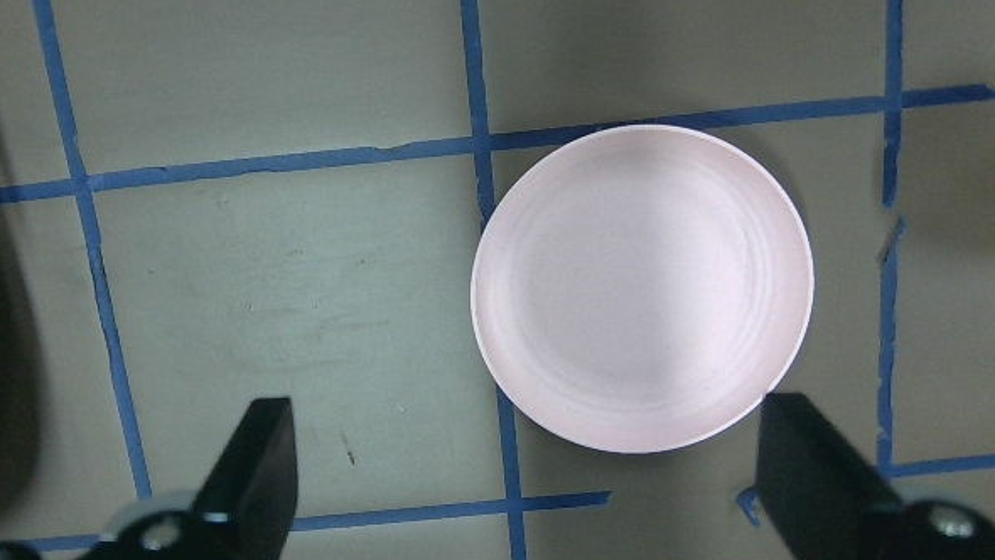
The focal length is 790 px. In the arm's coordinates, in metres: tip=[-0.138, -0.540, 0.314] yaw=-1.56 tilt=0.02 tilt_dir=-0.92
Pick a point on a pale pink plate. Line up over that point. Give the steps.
Pale pink plate: pixel (645, 279)
Spot straight below the gripper: (493, 186)
Error right in the picture ≈ 0.090 m
Error up in the picture ≈ -0.058 m
Picture right, in the arm's axes = (cos(yaw), sin(yaw)) = (cos(-1.56), sin(-1.56)) = (0.011, -1.000)
Picture up, in the arm's axes = (-sin(yaw), cos(yaw)) = (1.000, 0.011)
Move = error right × picture right + error up × picture up = 0.090 × (0.011, -1.000) + (-0.058) × (1.000, 0.011) = (-0.057, -0.091) m
New position = tip + move = (-0.138, -0.540) + (-0.057, -0.091) = (-0.195, -0.631) m
Length of the move = √((-0.057)² + (-0.091)²) = 0.107 m
Lined up already (within 0.02 m)? 0.107 ≥ 0.02, so no
